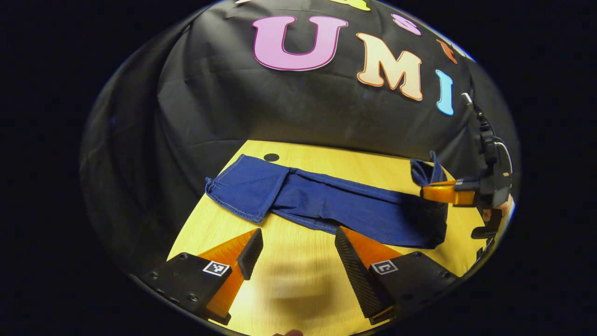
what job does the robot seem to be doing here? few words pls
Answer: Folding or handling cloth
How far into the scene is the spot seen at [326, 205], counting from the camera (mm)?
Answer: 300 mm
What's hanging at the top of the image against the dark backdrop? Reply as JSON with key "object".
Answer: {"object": "colorful cutout letters"}
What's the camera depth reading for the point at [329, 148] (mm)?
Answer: 530 mm
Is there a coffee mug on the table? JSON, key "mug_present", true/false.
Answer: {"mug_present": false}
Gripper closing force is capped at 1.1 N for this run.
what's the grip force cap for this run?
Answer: 1.1 N
